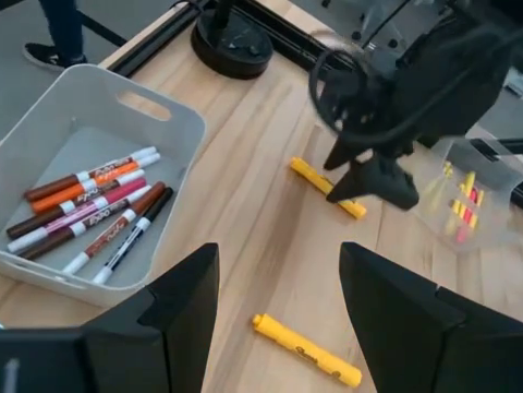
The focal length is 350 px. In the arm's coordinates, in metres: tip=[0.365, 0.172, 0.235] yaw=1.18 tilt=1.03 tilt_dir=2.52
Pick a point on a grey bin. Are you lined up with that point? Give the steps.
Grey bin: at (62, 197)
Spot straight below the gripper: (162, 384)
Offset right in the image: about -0.118 m
Offset up in the image: about 0.146 m
Image right, in the arm's axes = (cos(yaw), sin(yaw)) = (cos(1.18), sin(1.18)) = (0.381, 0.925)
Image up, in the arm's axes = (-sin(yaw), cos(yaw)) = (-0.925, 0.381)
Move = offset right * image right + offset up * image up = -0.118 * (0.381, 0.925) + 0.146 * (-0.925, 0.381) = (-0.180, -0.054) m
Goal = tip + move = (0.365, 0.172) + (-0.180, -0.054) = (0.185, 0.118) m
Length of the move = sqrt((-0.180)^2 + (-0.054)^2) = 0.188 m
Lined up (within 0.02 m)? 0.188 >= 0.02, so no
